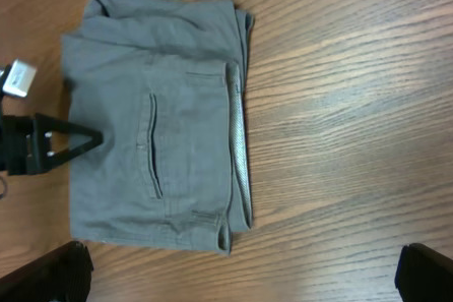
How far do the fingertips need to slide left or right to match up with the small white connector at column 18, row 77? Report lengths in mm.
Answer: 255 mm left, approximately.
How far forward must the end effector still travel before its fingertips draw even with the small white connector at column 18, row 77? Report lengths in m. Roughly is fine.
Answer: Close to 0.29 m.
